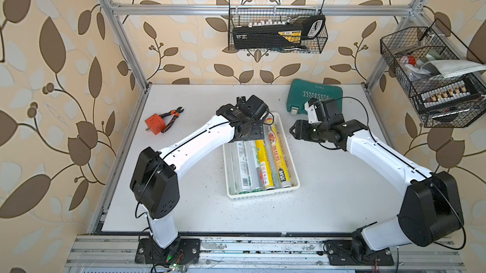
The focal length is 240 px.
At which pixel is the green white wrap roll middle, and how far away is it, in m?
(232, 165), 0.891 m
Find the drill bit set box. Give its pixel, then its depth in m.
(458, 91), 0.667 m
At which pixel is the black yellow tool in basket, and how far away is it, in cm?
(291, 33), 82.3 cm
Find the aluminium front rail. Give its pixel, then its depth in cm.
(85, 252), 76.3 cm
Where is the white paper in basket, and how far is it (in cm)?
(448, 69), 64.5 cm
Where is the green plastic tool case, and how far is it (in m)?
(299, 92), 1.155 m
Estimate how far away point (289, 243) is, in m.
0.78
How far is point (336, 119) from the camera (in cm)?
67.5
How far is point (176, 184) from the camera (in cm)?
45.6
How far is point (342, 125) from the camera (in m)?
0.63
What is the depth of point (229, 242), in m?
0.78
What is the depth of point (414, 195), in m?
0.43
